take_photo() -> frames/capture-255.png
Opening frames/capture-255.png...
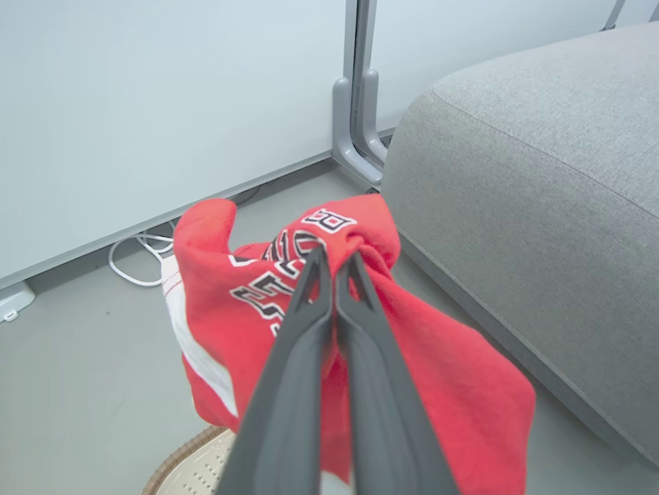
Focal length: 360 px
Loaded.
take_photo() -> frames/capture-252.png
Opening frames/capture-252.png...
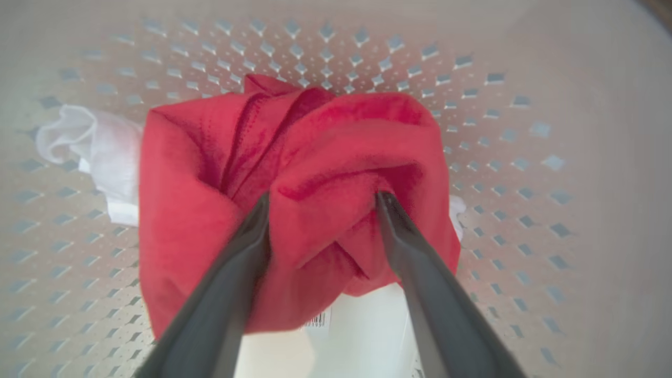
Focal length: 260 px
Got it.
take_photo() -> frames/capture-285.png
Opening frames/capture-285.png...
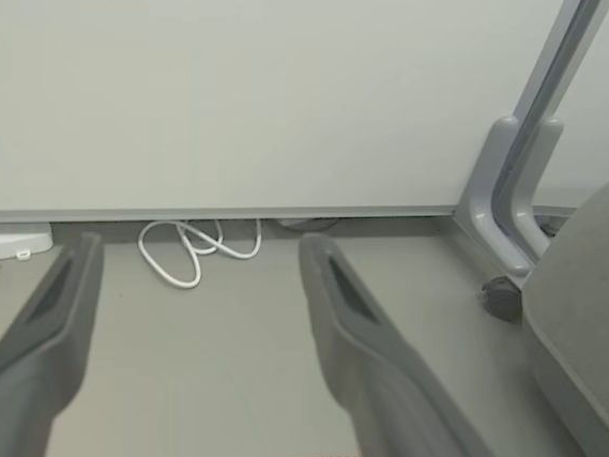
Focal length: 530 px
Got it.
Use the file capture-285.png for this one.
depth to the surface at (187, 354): 25.3 inches.
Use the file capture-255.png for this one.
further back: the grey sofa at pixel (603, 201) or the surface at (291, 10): The surface at (291, 10).
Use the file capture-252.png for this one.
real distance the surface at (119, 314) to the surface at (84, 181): 3.6 inches.
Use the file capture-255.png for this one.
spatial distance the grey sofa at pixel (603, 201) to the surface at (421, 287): 14.2 inches.
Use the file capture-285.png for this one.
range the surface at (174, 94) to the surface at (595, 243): 19.4 inches.
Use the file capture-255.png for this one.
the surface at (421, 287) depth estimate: 25.2 inches.
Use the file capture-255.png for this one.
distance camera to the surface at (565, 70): 17.0 inches.
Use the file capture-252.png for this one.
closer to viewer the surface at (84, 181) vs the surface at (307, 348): The surface at (84, 181).
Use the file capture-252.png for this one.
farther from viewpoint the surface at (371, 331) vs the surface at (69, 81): The surface at (371, 331).
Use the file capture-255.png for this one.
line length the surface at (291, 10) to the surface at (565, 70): 16.7 inches.
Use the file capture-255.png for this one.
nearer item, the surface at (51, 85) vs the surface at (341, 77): The surface at (51, 85).
